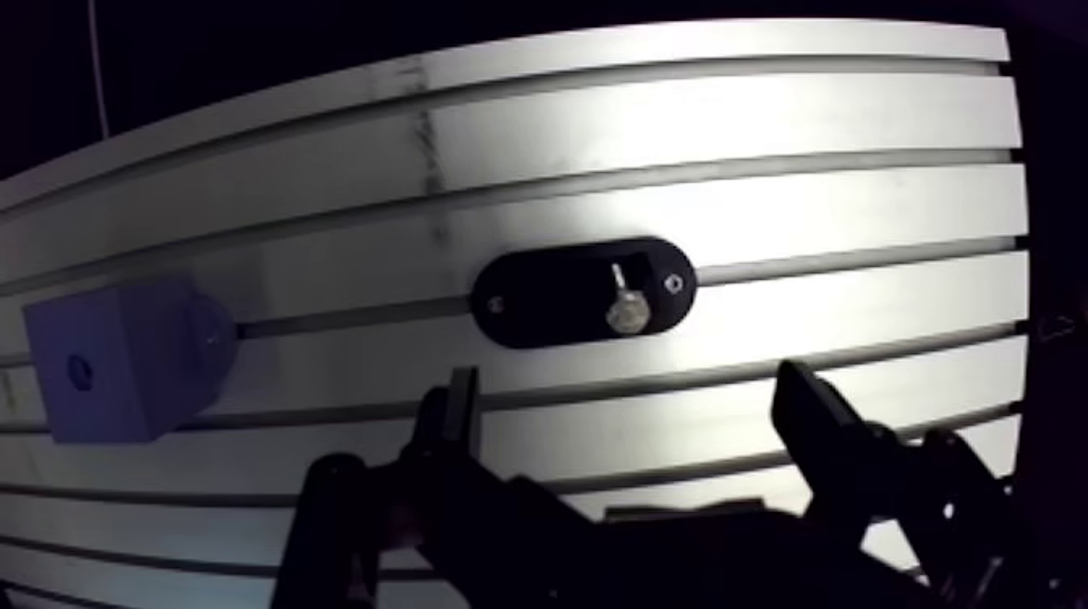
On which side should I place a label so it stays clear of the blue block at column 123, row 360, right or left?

right

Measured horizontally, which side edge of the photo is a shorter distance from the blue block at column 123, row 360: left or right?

left

